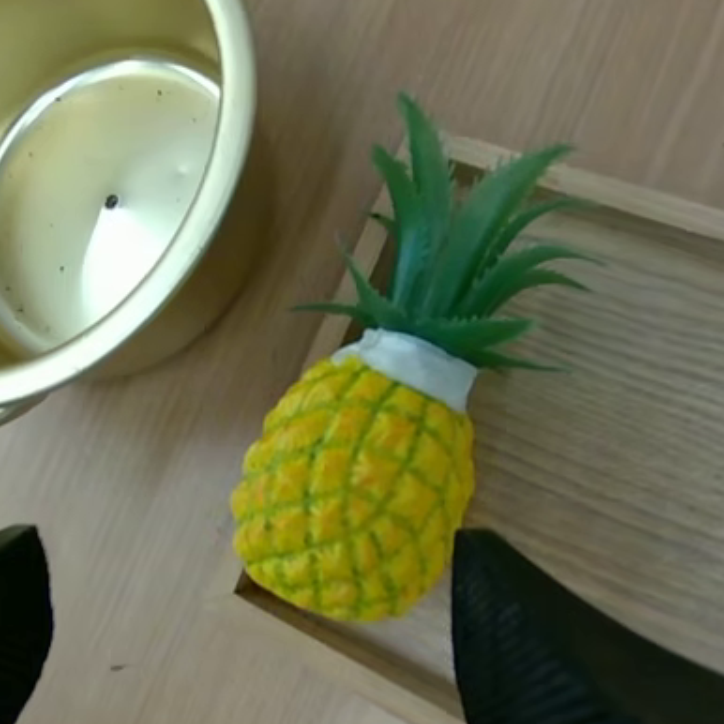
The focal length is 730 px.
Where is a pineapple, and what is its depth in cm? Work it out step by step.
Pixel: (349, 503)
Opposite edges: (303, 606), (505, 166)
Apparent size = √((505 - 303)² + (606 - 166)²) = 484 px
Actual size ≈ 11.8 cm
Depth = focal length × actual size / apparent size = 730 × 11.8 / 484 = 17.8 cm
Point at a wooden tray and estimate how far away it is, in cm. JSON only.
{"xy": [721, 477], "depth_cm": 19.7}
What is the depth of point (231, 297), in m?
0.25
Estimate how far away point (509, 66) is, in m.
0.24
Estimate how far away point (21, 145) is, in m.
0.29
